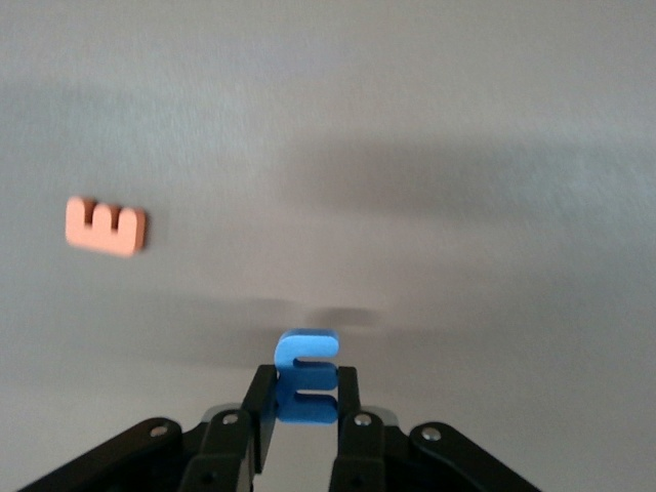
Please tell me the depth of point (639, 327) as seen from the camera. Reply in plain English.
Looks like 0.184 m.
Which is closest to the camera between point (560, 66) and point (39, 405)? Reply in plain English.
Closer: point (560, 66)
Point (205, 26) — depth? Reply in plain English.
Estimated at 0.160 m.
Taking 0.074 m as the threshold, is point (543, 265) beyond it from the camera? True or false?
True
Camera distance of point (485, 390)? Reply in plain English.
Depth: 0.194 m.
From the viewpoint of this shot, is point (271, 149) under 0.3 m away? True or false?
True
